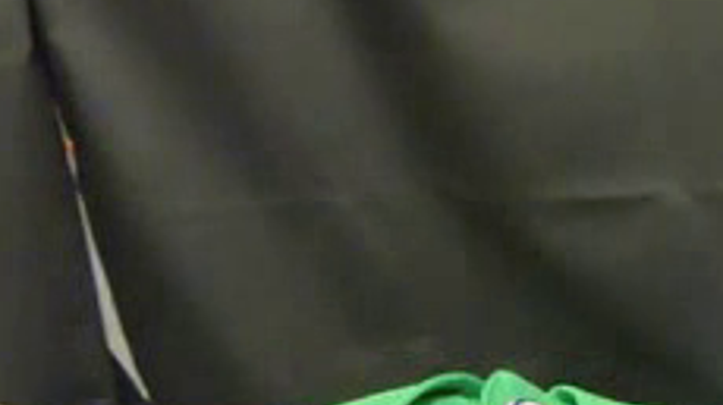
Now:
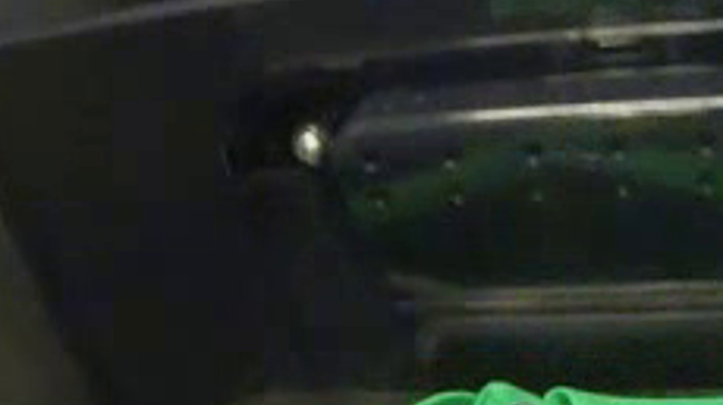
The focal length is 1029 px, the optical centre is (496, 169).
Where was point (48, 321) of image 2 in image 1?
out of view
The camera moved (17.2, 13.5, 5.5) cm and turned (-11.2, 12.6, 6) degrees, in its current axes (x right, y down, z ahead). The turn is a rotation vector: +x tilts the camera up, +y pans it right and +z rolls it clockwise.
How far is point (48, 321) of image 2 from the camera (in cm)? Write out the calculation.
Same point in image 1: out of view, so can't triangulate
Depth ≈ 33.7 cm
